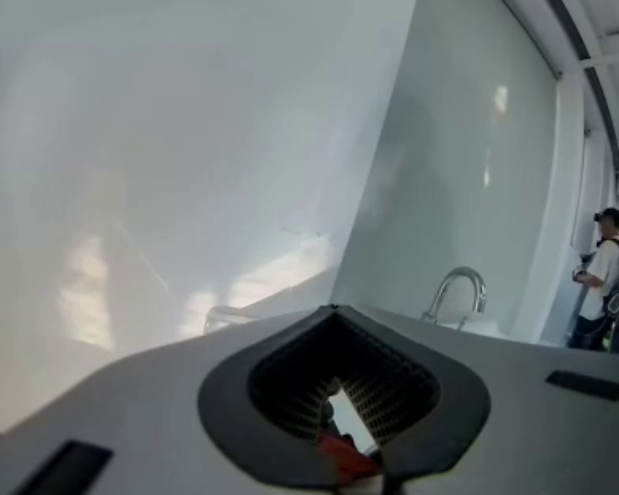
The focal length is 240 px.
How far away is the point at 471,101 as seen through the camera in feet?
2.428

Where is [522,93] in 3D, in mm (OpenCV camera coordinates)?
(1218, -813, 870)

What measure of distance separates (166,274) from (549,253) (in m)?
2.024

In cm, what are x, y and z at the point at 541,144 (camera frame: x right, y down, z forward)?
(149.5, -58.3, 104.1)

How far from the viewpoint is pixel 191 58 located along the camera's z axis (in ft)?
1.059

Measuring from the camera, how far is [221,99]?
364mm

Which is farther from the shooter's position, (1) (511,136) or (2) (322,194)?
(1) (511,136)

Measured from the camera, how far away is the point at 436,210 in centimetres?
79.8

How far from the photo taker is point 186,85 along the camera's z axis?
1.107 ft

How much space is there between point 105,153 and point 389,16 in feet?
2.268

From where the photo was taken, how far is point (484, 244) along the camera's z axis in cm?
96.8

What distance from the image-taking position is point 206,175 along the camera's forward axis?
15.63 inches

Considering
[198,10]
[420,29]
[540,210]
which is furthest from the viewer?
[540,210]

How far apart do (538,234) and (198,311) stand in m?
1.914

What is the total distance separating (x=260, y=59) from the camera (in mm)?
359

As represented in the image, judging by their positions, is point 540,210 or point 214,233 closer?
point 214,233

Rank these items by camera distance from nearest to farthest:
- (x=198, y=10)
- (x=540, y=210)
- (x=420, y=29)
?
(x=198, y=10), (x=420, y=29), (x=540, y=210)

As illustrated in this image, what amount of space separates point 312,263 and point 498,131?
1095mm

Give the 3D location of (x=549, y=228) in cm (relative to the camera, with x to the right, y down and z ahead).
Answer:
(163.1, -3.8, 120.7)

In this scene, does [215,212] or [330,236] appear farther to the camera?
[330,236]

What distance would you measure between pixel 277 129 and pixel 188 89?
17.9 cm

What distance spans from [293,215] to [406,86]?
1.948 feet

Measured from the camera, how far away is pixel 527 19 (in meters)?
0.722
